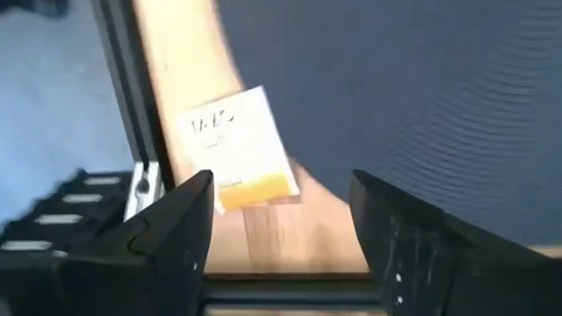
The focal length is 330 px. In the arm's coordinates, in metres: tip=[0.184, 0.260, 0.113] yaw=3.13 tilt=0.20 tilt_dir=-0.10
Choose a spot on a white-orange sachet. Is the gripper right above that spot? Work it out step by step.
White-orange sachet: at (238, 148)
Spot straight below the gripper: (309, 99)
Gap right in the image ≈ -0.049 m
Gap up in the image ≈ -0.039 m
Image right, in the arm's axes = (cos(yaw), sin(yaw)) = (cos(3.13), sin(3.13)) = (-1.000, 0.012)
Image up, in the arm's axes = (-sin(yaw), cos(yaw)) = (-0.012, -1.000)
Move = gap right · image right + gap up · image up = -0.049 · (-1.000, 0.012) + (-0.039) · (-0.012, -1.000) = (0.049, 0.038) m
New position = tip + move = (0.184, 0.260) + (0.049, 0.038) = (0.233, 0.298) m
Length of the move = √(0.049² + 0.038²) = 0.062 m
Lined up (within 0.02 m)? 0.062 ≥ 0.02, so no
